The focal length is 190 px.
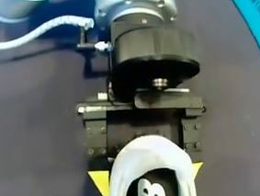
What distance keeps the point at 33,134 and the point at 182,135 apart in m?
0.183

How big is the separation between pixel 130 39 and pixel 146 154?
0.079 meters

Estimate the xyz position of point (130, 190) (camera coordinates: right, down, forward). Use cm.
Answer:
(0.1, 9.0, 17.5)

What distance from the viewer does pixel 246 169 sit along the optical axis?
0.234 meters

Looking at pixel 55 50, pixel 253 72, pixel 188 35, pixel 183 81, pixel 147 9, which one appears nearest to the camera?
pixel 188 35

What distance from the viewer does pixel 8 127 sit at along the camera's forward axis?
22.6 cm

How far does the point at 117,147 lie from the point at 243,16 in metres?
0.377

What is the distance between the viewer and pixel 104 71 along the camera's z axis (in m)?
0.263

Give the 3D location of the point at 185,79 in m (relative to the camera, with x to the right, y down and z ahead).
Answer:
(0.045, -0.017, 0.156)

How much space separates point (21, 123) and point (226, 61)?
32.4cm

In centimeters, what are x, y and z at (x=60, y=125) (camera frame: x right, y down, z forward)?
(-8.8, 3.3, 23.2)

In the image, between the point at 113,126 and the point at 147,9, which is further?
the point at 113,126

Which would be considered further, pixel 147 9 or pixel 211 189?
pixel 211 189

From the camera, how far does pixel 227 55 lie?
29.7cm

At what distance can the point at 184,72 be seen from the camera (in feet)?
0.469

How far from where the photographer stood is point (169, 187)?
17.1 centimetres

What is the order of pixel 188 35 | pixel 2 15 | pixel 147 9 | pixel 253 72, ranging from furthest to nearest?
1. pixel 253 72
2. pixel 2 15
3. pixel 147 9
4. pixel 188 35

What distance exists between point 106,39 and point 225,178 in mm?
261

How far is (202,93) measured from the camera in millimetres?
266

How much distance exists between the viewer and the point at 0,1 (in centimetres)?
18.9

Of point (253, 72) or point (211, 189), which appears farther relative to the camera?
point (253, 72)

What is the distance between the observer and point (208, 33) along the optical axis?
0.309m

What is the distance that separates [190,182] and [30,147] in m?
0.197
